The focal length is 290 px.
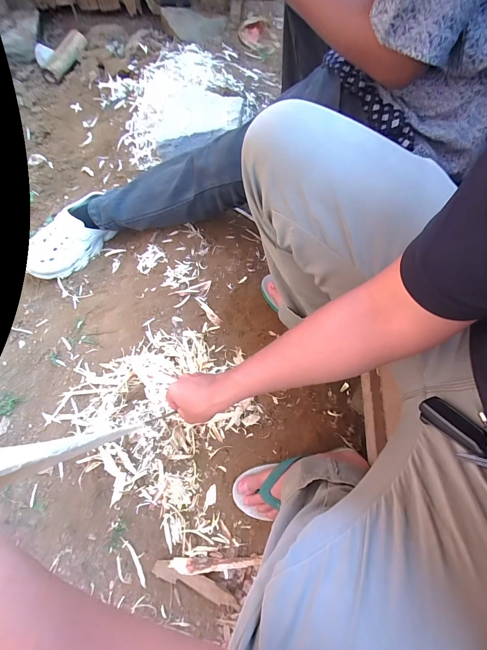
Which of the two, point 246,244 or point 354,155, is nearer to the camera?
point 354,155

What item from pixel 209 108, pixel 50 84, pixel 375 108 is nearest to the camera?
pixel 375 108

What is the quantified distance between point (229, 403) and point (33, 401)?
0.503 metres

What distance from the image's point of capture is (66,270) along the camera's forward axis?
734 millimetres

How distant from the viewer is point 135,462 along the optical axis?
0.587 m

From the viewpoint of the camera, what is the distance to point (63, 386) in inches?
25.13

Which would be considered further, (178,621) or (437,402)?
(178,621)

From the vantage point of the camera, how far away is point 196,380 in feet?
1.527

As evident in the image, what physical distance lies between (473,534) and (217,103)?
997 millimetres

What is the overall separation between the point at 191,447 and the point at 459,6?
0.759 metres

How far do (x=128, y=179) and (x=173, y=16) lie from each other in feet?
2.882

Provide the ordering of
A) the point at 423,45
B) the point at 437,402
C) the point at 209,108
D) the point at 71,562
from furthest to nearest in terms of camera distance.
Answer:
the point at 209,108
the point at 71,562
the point at 423,45
the point at 437,402

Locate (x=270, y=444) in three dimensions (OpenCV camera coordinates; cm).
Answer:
(5.7, 25.0, 60.9)

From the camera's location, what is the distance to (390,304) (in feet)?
0.894

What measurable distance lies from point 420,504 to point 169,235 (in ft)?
2.288

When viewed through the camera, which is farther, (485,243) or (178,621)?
(178,621)

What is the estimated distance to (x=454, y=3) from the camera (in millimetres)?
333

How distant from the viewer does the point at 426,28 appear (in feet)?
1.165

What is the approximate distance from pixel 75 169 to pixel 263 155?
84.4 centimetres

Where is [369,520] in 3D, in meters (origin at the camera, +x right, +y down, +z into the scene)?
(0.114, 0.176, 0.264)

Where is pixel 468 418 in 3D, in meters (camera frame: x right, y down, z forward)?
(0.236, 0.098, 0.307)

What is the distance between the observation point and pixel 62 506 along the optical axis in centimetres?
58.1

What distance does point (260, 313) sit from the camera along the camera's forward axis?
692 millimetres
